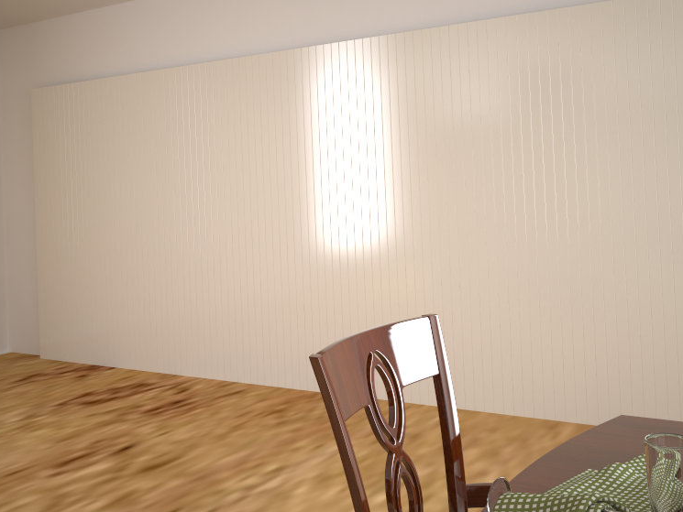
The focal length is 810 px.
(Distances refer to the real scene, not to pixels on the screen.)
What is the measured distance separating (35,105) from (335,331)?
9.54 ft

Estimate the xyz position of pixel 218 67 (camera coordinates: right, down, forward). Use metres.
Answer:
(-0.75, -1.15, 4.84)

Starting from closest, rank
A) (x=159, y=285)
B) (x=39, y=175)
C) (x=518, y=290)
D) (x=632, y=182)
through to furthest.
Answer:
1. (x=632, y=182)
2. (x=518, y=290)
3. (x=159, y=285)
4. (x=39, y=175)

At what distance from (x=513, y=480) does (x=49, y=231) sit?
526cm

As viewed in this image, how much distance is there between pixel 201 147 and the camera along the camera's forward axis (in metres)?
4.97

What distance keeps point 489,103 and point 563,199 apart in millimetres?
597

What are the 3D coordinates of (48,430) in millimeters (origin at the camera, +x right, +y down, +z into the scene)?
(-1460, 859, 4144)

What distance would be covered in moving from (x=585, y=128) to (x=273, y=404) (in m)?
2.16

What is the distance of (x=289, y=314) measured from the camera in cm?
472

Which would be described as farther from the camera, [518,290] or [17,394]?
[17,394]

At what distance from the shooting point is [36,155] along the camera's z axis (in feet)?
19.1

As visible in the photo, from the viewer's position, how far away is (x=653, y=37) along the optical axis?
3.52 metres

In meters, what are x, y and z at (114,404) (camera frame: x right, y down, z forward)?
(-1.25, 0.81, 4.58)

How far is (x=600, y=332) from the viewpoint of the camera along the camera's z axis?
3.78 metres

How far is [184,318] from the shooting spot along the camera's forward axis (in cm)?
516

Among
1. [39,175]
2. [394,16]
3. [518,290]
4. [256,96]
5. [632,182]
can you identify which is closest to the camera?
[632,182]

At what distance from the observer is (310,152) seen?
4541mm

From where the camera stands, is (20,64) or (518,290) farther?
(20,64)

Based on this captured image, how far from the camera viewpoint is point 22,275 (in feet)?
20.0

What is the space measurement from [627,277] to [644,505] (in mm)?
2894

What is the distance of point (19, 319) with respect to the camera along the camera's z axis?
20.2 ft

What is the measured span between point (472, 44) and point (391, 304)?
142 centimetres

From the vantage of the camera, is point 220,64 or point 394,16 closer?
point 394,16
